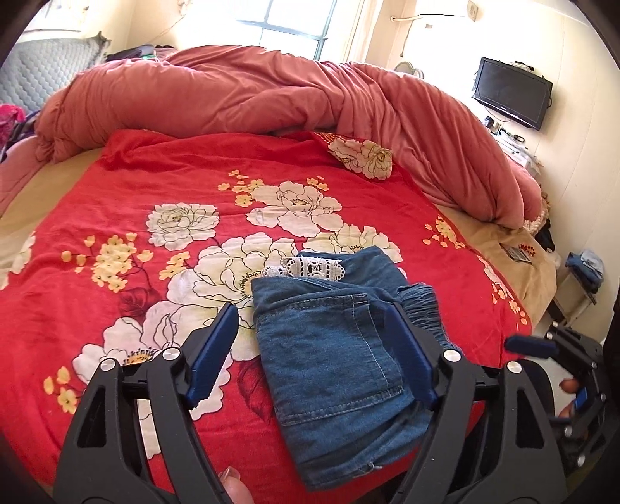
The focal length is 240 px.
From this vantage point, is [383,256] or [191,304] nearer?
[191,304]

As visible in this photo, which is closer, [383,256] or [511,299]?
[383,256]

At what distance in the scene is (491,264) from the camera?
0.40 metres

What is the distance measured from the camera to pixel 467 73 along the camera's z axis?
1.49 meters

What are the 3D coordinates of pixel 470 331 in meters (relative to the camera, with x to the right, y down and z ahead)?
(0.211, 0.110, 0.247)

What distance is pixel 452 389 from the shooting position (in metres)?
0.05

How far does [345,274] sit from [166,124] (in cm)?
53.4

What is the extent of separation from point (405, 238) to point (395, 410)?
1.066 ft

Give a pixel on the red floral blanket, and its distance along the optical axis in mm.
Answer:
[154, 186], 358 mm

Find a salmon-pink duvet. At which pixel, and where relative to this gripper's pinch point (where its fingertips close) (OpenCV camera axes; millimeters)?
(271, 92), offset (-94, -417, 366)

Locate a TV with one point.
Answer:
[511, 92]

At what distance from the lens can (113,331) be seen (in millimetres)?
161

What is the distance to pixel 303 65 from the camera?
558mm

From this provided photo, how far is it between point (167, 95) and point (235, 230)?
0.42 meters

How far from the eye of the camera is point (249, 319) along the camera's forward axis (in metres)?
0.22

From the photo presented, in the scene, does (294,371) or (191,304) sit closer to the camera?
(294,371)

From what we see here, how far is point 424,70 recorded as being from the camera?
2001 millimetres

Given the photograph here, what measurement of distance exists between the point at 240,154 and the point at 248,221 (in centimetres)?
23.4

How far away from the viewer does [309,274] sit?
0.24 metres

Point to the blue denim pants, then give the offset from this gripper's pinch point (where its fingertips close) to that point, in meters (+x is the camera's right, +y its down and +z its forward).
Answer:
(333, 349), offset (0.018, 0.042, 0.040)

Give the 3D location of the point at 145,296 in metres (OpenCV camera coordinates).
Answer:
(-0.172, 0.051, 0.204)
